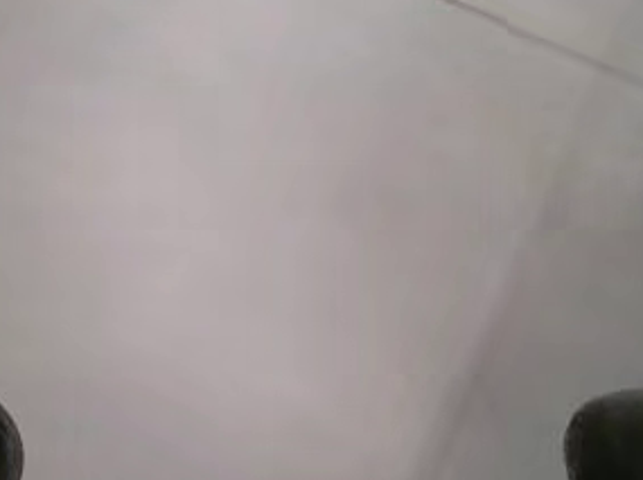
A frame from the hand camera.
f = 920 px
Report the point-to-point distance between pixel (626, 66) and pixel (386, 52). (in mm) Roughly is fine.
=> The distance of pixel (626, 66) from pixel (386, 52) is about 173 millimeters.
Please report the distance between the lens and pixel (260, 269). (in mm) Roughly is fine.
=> The estimated depth of pixel (260, 269) from the camera is 640 millimeters.
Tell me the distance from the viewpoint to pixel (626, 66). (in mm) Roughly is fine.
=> In this image, the depth of pixel (626, 66) is roughly 705 millimeters.
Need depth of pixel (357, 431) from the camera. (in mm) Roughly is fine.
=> From the lens, pixel (357, 431) is about 619 millimeters away.
